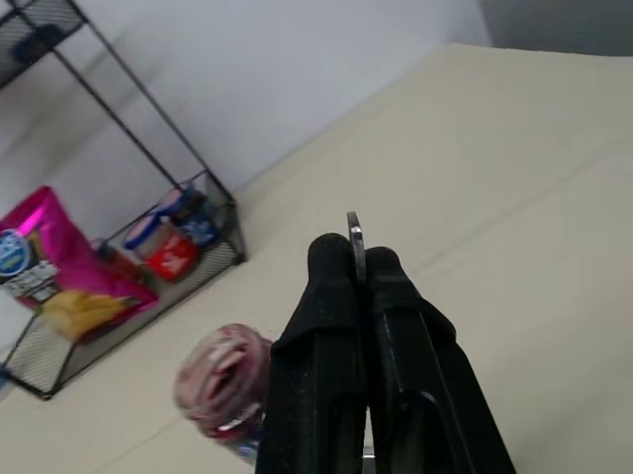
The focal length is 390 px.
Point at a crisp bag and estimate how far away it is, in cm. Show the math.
Location: (51, 271)
Opposite edges: (29, 307), (91, 248)
Size in pixels = √((91 - 29)² + (307 - 248)²) = 86 px
Physical size ≈ 9.9 cm
Depth = focal length × physical size / size in pixels = 390 × 9.9 / 86 = 44.9 cm
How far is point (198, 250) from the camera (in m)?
0.53
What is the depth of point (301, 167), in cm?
58.1
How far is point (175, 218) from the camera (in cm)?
50.9
